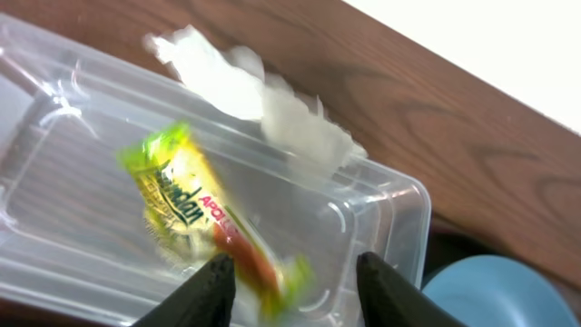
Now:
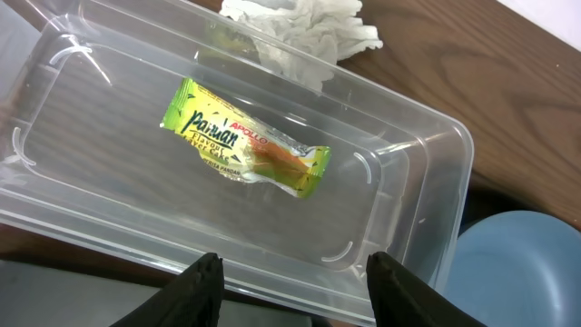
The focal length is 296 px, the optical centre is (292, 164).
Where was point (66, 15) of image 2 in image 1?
[59, 82]
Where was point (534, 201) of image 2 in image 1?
[499, 244]
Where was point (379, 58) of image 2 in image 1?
[349, 114]
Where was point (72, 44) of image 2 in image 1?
[61, 106]
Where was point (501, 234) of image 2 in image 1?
[469, 278]
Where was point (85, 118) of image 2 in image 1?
[70, 175]
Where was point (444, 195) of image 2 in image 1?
[407, 247]
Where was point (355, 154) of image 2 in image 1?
[329, 204]
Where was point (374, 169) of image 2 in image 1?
[348, 218]
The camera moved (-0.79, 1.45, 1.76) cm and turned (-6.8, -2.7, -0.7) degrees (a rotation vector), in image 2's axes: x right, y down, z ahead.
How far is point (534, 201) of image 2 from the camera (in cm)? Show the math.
Same point in image 1: (499, 244)
Lens distortion: small
With the camera's turn undone = (499, 244) rotated by (6.8, 2.7, 0.7) degrees = (514, 212)
Parallax in x = 514 - 534 = -20 px
Pixels from centre = 514 - 292 = 222 px
Depth = (focal length * move right - pixels from centre * move ahead) / parallax = (296 * (-0.79) - 222 * 1.76) / (-20) = (-233.84 - 390.72) / (-20) = -624.56 / (-20) = 31.2 cm
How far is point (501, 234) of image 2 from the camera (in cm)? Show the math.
Same point in image 1: (469, 278)
Lens distortion: small
With the camera's turn undone = (469, 278) rotated by (6.8, 2.7, 0.7) degrees = (480, 244)
Parallax in x = 480 - 501 = -21 px
Pixels from centre = 480 - 292 = 188 px
Depth = (focal length * move right - pixels from centre * move ahead) / parallax = (296 * (-0.79) - 188 * 1.76) / (-21) = (-233.84 - 330.88) / (-21) = -564.72 / (-21) = 26.9 cm
